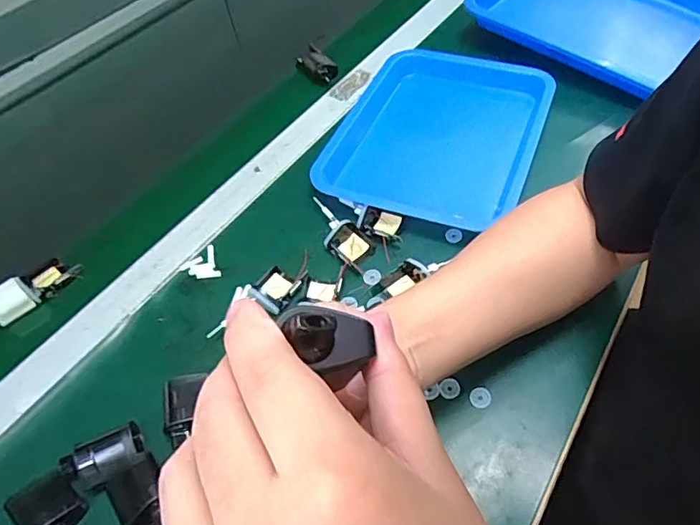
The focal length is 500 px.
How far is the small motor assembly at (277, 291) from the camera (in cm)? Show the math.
Opposite edges: (300, 279), (272, 315)
True size ~ 4.3 cm
Size in the image = sqrt((300 - 272)**2 + (315 - 279)**2) = 46 px
Distance from the camera = focal length * true size / size in the image = 500 * 4.3 / 46 = 46.7 cm
